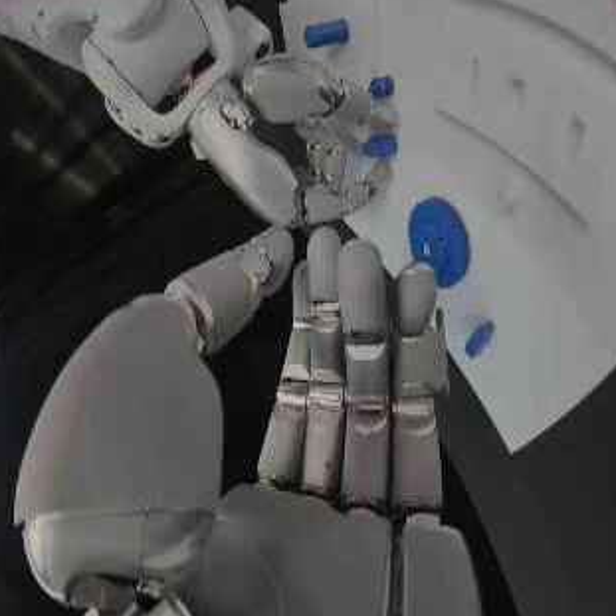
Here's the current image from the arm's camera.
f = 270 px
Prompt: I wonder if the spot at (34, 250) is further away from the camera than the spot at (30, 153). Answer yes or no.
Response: Yes.

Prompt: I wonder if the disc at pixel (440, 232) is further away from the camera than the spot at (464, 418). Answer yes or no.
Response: No.

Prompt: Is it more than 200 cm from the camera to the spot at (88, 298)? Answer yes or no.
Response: No.

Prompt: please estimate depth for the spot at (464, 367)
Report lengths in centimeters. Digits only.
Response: 25.4

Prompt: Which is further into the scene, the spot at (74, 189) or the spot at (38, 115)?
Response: spot at (74, 189)

